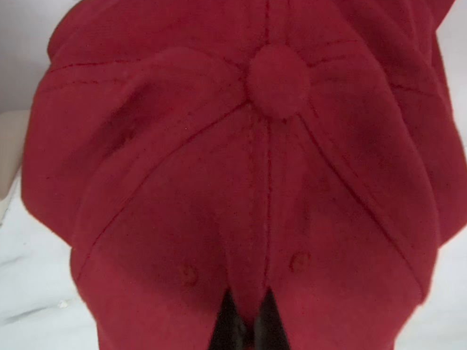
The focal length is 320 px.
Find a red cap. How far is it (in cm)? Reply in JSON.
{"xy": [245, 151], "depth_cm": 9.4}
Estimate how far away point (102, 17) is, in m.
0.115
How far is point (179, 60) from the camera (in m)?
0.103
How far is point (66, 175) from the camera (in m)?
0.110
